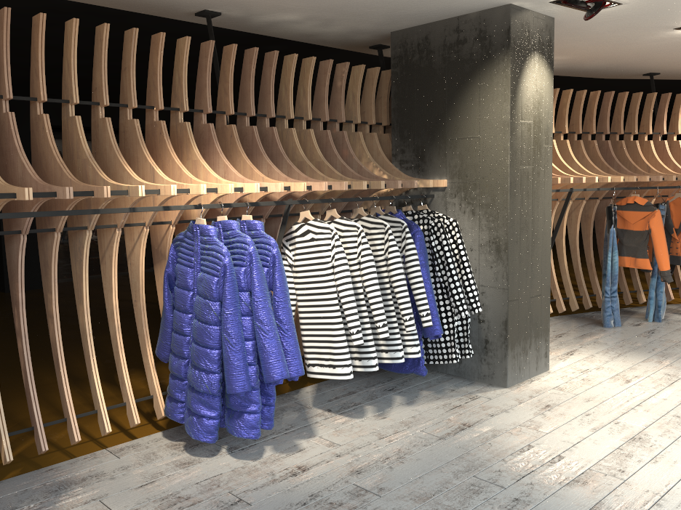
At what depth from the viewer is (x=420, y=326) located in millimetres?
4694

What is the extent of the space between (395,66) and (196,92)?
1745mm

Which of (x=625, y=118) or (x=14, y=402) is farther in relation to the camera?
(x=625, y=118)

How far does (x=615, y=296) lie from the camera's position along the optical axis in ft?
21.9

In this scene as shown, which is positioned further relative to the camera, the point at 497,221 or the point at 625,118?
the point at 625,118

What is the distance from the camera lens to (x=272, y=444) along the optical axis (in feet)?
12.7

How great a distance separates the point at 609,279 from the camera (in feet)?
21.8

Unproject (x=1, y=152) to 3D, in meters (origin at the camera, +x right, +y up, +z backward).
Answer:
(-1.91, 0.58, -3.59)

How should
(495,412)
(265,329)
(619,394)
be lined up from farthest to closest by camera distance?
(619,394) > (495,412) > (265,329)

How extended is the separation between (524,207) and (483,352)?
3.75ft

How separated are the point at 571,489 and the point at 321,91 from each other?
11.0 ft

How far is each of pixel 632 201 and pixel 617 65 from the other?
5.15ft

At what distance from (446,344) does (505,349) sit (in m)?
0.46

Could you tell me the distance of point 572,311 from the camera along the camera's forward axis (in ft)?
23.7

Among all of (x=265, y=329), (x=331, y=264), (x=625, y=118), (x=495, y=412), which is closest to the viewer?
(x=265, y=329)

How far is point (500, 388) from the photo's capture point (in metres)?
4.83

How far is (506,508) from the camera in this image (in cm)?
308

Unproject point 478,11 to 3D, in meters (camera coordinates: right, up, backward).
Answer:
(1.01, 1.78, -4.70)

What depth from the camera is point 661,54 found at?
21.4ft

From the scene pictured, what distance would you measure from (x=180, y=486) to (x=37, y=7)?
3694 millimetres

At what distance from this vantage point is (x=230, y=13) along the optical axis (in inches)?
182

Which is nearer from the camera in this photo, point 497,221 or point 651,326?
point 497,221

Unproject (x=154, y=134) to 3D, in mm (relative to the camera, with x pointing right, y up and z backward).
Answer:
(-1209, 788, -4163)
